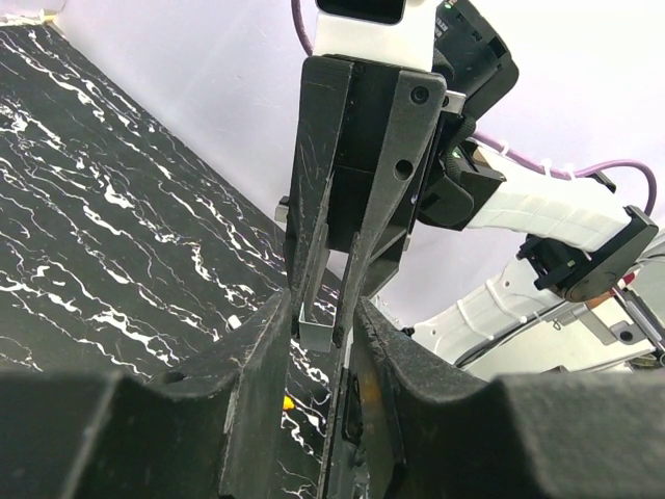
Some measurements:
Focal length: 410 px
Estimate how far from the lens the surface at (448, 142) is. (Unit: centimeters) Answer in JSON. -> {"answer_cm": 28.5}
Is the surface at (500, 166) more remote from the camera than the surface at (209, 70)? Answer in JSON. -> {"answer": false}
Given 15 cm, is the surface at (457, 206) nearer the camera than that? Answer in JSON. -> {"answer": false}
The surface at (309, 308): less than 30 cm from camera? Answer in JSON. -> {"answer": true}
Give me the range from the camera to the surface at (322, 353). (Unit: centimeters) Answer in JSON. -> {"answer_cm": 66.0}
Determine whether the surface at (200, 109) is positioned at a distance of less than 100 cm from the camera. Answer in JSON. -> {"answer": true}
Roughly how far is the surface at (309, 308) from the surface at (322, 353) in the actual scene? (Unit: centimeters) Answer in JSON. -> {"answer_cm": 50.9}
